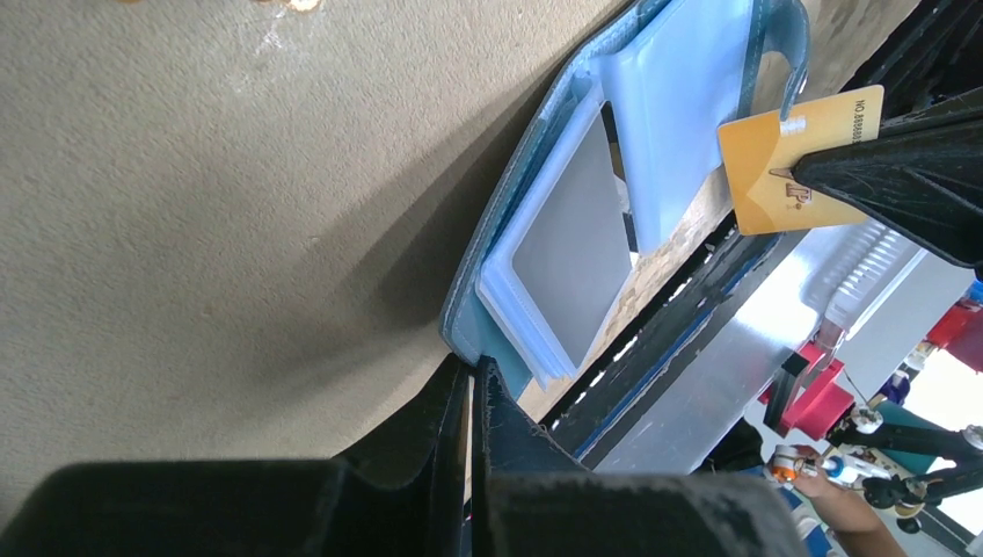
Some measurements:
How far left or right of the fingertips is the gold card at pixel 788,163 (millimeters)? 130 to the right
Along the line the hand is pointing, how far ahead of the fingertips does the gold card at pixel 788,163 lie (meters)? 0.094
